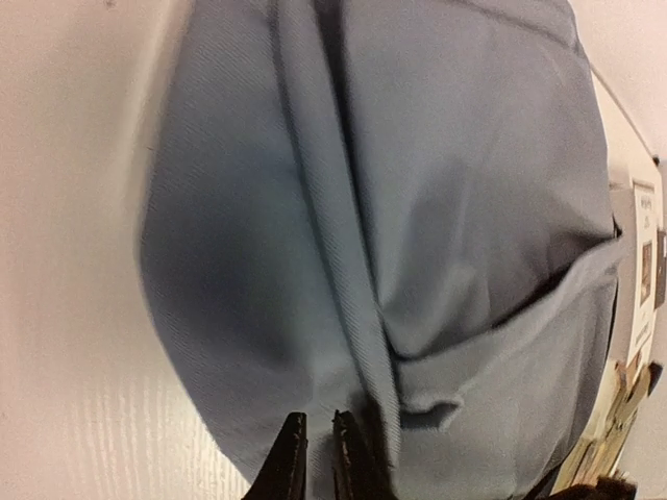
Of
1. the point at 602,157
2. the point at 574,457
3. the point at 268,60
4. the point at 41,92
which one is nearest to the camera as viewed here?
the point at 41,92

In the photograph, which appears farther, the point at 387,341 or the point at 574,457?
the point at 574,457

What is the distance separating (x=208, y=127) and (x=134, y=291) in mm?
73

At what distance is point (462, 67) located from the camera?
7.15 inches

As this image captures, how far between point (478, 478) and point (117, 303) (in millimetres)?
253

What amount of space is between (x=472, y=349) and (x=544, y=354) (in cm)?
10.3

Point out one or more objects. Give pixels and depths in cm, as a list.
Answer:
- student bag (417,208): 17.0 cm

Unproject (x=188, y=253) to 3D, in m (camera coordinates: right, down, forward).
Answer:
(-0.054, 0.004, 0.135)

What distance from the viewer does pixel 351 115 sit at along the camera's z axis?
0.501 ft

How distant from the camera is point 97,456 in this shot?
0.373ft

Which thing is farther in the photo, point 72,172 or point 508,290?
point 508,290

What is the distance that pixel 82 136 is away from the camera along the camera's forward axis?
4.47 inches

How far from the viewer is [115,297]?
0.121m

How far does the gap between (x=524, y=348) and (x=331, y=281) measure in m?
0.163

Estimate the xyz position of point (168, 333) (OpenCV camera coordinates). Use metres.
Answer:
(-0.063, 0.036, 0.131)

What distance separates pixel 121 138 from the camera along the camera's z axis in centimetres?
12.1

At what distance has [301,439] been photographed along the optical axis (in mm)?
78

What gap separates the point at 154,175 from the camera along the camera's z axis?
0.421 ft
